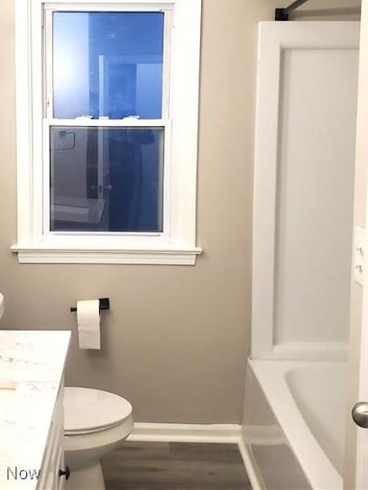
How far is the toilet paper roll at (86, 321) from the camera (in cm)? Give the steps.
Edges: (87, 299), (90, 350)
Real size ≈ 23.6 cm
Apparent size = √((90 - 87)² + (350 - 299)²) = 51 px
Focal length ≈ 600 px
Depth = focal length × real size / apparent size = 600 × 23.6 / 51 = 277.6 cm
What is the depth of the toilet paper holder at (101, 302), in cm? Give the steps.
Edges: (69, 309), (109, 303)
Real size ≈ 19.3 cm
Apparent size = √((109 - 69)² + (309 - 303)²) = 40 px
Depth = focal length × real size / apparent size = 600 × 19.3 / 40 = 289.5 cm
